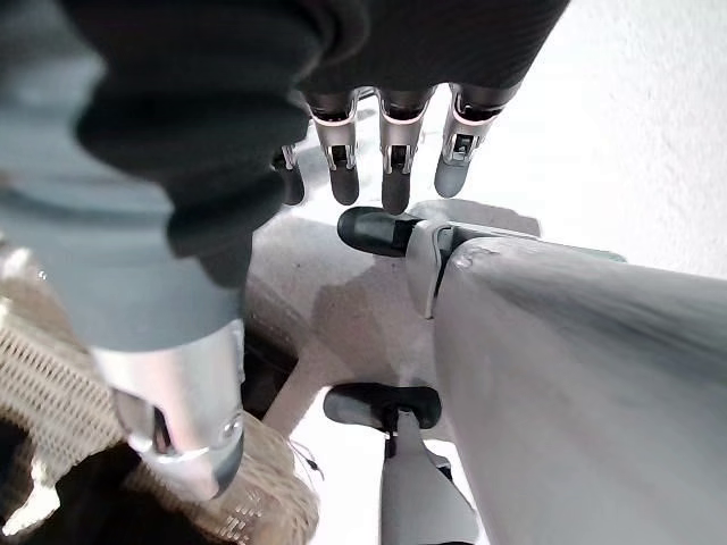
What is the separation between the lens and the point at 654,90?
1.651ft

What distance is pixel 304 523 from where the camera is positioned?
0.706 feet

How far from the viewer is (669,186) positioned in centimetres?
53.2

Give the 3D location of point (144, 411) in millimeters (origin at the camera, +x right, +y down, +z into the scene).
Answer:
(-39, 24, 70)

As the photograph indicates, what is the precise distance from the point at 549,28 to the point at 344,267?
492 mm

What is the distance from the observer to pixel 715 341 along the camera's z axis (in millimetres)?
100

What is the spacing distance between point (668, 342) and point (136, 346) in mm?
145

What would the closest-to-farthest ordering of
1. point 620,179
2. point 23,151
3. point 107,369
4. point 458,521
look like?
1. point 23,151
2. point 107,369
3. point 458,521
4. point 620,179

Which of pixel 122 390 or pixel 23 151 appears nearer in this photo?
pixel 23 151

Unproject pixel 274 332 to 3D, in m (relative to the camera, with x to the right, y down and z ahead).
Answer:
(-0.118, 0.069, 0.586)

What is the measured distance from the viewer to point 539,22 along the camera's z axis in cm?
6.4

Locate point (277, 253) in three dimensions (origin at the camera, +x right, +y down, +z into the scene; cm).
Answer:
(-10.8, -5.7, 56.3)

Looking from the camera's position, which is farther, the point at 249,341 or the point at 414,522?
the point at 249,341

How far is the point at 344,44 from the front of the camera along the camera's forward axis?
6.3cm

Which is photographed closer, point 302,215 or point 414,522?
point 414,522

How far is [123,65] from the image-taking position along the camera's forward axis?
4.0cm

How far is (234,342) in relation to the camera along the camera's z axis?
2.93 inches

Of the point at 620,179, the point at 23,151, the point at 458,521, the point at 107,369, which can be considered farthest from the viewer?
the point at 620,179

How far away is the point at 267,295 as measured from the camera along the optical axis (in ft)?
1.889

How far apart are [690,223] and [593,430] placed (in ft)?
2.058

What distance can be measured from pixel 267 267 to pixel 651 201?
59.1cm

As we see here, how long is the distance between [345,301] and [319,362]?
0.370 feet
